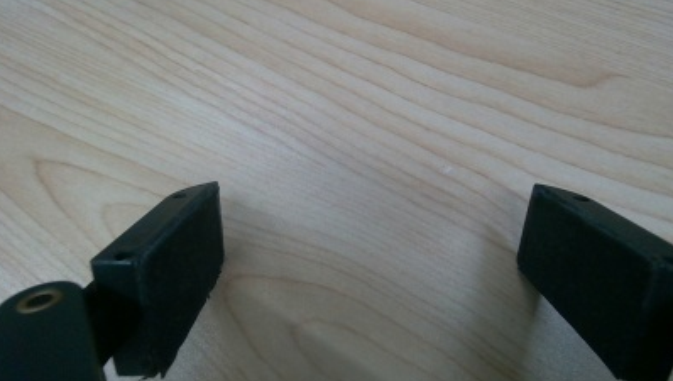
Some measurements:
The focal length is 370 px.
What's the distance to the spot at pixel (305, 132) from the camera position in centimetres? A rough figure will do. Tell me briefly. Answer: The camera is 12 centimetres from the spot at pixel (305, 132).
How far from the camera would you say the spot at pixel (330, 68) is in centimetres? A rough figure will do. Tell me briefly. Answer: Close to 13 centimetres.
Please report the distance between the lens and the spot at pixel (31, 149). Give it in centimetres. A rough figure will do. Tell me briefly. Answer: Roughly 12 centimetres.
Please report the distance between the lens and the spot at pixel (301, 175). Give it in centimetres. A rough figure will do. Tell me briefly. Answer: It's 11 centimetres away.
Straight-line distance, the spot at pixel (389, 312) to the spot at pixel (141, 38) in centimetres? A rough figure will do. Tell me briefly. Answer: Close to 14 centimetres.
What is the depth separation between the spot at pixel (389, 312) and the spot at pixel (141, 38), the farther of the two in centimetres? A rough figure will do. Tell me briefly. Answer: My estimate is 5 centimetres.
